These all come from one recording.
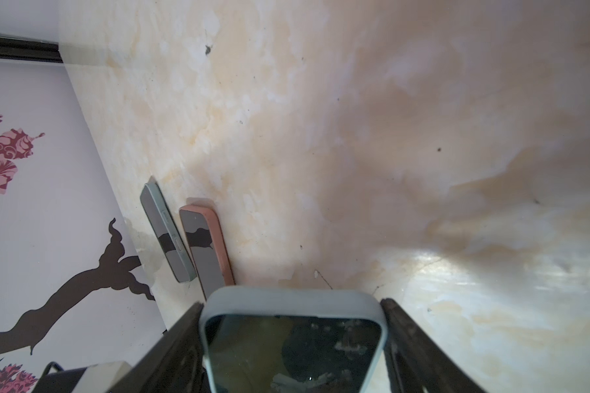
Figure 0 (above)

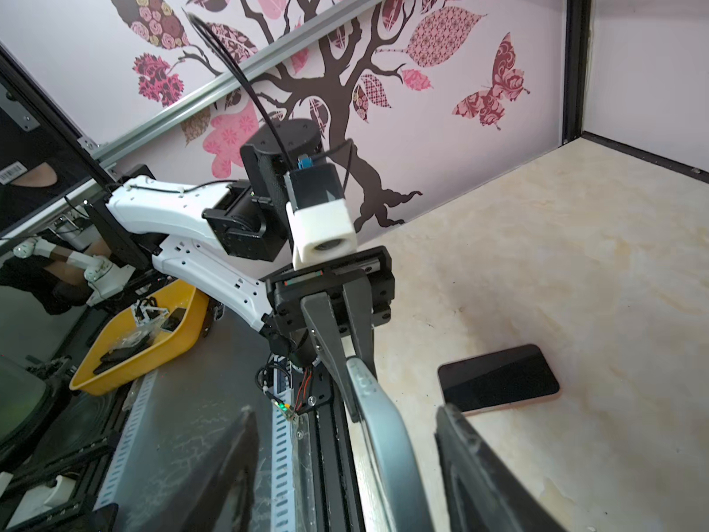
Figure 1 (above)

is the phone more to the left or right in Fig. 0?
left
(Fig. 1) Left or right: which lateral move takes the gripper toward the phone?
right
